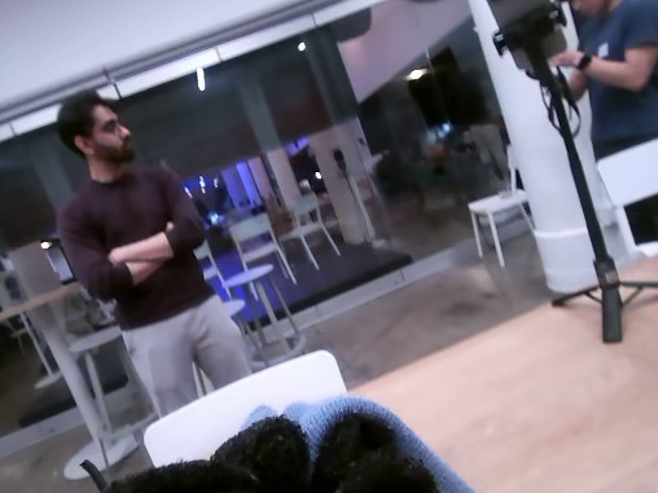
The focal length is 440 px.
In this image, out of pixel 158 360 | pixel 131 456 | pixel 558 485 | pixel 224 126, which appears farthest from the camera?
pixel 224 126

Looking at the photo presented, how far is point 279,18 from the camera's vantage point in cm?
296.9

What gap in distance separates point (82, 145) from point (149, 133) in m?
1.98

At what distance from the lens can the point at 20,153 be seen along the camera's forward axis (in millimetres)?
2799

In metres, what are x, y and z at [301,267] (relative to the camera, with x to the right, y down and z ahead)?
(-0.226, 0.169, 3.569)

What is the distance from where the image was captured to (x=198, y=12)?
271.7cm

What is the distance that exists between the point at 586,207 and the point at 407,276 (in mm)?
2897

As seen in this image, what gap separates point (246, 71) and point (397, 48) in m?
1.17

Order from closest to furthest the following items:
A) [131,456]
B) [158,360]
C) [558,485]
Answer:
[558,485], [158,360], [131,456]

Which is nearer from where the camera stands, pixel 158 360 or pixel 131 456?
pixel 158 360

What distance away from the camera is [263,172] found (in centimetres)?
342.2

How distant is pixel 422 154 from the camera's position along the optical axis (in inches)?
148.00

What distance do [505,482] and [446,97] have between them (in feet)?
11.51

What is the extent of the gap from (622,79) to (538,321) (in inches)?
48.38

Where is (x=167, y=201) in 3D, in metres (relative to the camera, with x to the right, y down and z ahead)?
(-0.538, -0.153, 1.427)

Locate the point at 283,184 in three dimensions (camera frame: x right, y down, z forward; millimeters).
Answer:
(-364, -492, 3479)

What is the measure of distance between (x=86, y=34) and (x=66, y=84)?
31.5cm

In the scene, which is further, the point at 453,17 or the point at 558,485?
the point at 453,17

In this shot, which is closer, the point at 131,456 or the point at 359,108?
the point at 131,456

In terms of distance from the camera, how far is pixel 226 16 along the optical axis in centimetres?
277.6

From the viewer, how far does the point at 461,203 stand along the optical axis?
12.806 feet

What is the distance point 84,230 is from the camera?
51.70 inches

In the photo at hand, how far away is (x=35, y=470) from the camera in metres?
2.57
